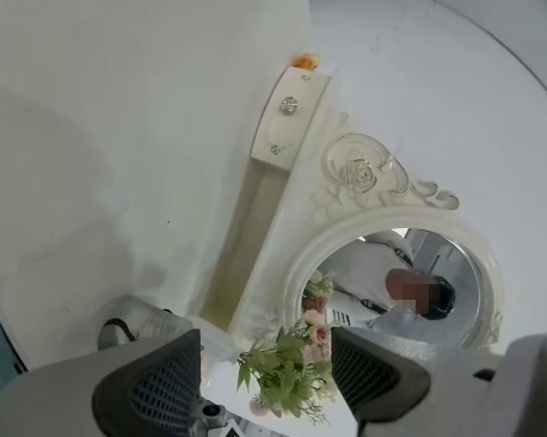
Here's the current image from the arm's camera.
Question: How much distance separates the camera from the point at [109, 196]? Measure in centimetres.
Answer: 10.0 centimetres.

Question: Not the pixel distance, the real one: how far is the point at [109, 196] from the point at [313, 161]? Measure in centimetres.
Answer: 33.2 centimetres.

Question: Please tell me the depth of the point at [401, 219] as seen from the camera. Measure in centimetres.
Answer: 31.8 centimetres.

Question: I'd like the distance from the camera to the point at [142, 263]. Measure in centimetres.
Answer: 15.1 centimetres.

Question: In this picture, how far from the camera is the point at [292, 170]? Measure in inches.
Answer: 10.0 inches.

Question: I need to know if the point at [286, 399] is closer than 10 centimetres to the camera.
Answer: No.

